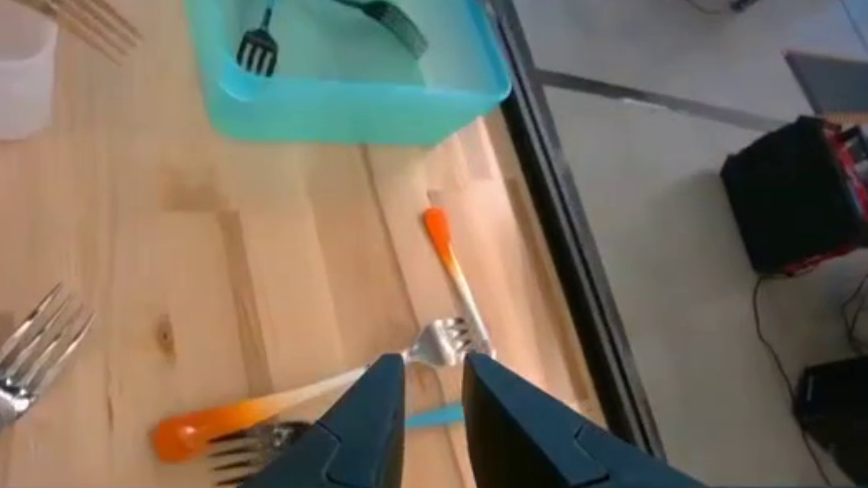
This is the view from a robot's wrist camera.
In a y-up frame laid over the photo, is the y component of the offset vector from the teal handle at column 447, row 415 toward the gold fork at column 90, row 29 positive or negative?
positive
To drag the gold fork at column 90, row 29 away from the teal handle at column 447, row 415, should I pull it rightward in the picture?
no
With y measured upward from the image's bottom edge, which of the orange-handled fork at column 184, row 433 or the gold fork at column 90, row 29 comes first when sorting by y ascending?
the orange-handled fork
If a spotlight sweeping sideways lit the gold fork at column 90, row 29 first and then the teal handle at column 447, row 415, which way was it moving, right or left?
right
